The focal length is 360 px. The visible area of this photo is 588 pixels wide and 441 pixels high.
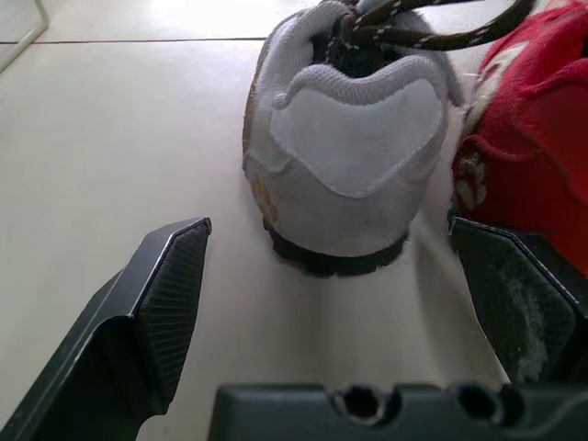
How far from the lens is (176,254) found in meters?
0.078

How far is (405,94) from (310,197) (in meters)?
0.035

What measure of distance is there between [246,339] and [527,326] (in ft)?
0.234

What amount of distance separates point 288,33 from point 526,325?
8.7cm

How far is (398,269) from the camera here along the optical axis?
0.389ft

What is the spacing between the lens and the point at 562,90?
77 mm

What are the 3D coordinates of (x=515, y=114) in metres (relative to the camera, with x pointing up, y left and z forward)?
(0.025, -0.055, 0.086)

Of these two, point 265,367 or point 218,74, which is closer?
point 265,367

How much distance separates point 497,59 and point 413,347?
3.82 inches

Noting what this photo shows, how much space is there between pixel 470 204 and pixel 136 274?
93mm

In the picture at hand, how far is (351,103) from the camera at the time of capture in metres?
0.077

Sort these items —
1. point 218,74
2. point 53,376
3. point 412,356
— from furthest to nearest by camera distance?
point 218,74
point 412,356
point 53,376

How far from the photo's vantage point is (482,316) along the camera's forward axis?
0.275ft

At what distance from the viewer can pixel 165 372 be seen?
0.068 m

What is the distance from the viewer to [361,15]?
0.084m

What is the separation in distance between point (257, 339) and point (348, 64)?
79 millimetres

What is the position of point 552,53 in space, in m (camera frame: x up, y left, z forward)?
(0.040, -0.065, 0.087)

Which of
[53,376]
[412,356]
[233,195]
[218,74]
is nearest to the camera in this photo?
[53,376]

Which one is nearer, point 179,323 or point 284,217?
point 179,323

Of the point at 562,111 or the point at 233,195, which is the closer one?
the point at 562,111

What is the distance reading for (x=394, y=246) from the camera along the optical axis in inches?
4.87

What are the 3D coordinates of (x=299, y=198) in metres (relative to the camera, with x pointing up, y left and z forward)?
(0.005, -0.002, 0.100)

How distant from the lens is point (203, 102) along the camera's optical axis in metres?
0.188
